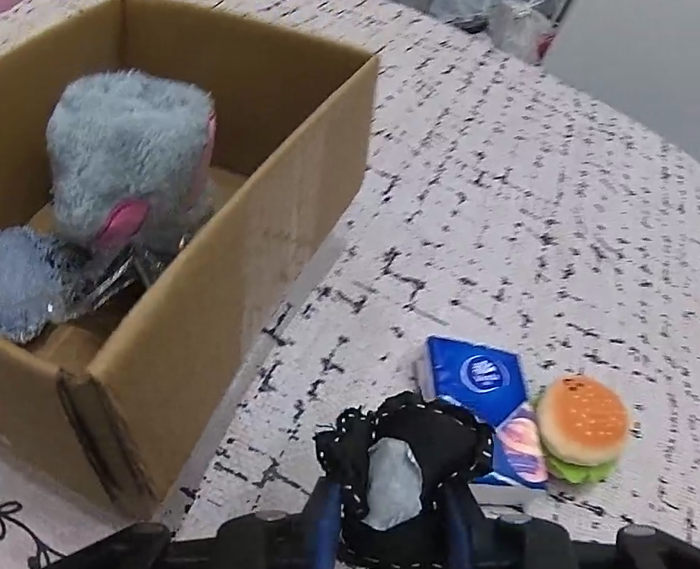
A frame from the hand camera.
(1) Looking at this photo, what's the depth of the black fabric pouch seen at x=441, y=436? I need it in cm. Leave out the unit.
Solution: 14.9
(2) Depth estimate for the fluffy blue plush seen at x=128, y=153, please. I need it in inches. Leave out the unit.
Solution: 8.2
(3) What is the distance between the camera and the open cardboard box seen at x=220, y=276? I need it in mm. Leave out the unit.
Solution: 159
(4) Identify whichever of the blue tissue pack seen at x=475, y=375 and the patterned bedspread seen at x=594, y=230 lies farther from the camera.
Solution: patterned bedspread
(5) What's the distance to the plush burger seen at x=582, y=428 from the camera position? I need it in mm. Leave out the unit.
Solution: 241
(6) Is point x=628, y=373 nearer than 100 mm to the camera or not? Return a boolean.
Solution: false
